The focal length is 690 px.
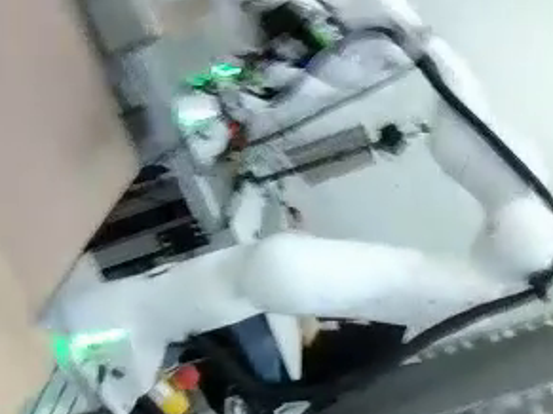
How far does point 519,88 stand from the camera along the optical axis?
3420mm

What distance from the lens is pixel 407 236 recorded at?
3.576 meters

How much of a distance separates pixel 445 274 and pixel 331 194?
263.6 cm

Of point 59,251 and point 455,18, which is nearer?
point 59,251

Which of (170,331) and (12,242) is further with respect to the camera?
(170,331)

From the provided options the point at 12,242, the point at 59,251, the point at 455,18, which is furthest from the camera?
the point at 455,18

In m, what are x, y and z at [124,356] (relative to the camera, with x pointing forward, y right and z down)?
(0.969, -0.223, 0.213)

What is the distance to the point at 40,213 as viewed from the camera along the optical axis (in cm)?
74.0

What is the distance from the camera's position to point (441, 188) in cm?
350.4

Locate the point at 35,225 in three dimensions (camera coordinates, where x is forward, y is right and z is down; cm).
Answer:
(72.0, -26.2, 1.4)

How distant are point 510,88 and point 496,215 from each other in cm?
277.1

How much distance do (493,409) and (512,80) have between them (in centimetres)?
181.5

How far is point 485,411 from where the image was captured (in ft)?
11.924

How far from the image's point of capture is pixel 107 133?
1.009m

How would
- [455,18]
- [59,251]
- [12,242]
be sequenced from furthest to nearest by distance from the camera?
[455,18], [59,251], [12,242]

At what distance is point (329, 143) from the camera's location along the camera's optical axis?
7.930 feet

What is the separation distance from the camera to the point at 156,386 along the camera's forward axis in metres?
1.070

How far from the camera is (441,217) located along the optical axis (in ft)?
11.626

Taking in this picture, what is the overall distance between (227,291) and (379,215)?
2.689 m

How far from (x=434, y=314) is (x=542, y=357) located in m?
3.321

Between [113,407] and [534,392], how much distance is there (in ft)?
10.633

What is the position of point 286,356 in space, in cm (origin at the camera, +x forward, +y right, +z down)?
(227.4, 3.1, 49.8)
